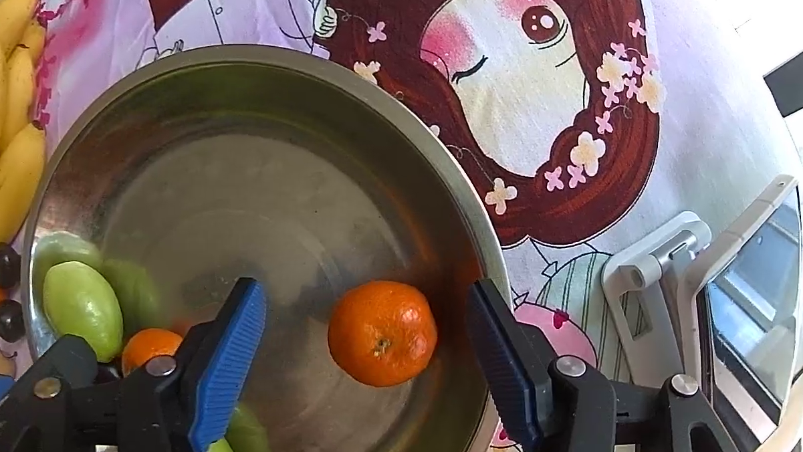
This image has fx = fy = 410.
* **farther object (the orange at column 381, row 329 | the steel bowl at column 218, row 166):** The steel bowl.
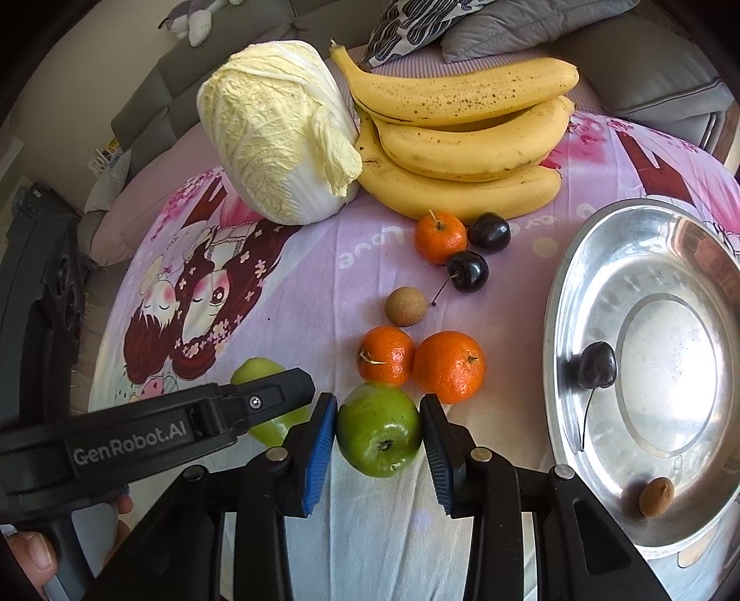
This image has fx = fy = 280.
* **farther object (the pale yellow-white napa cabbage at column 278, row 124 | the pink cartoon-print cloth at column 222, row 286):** The pink cartoon-print cloth.
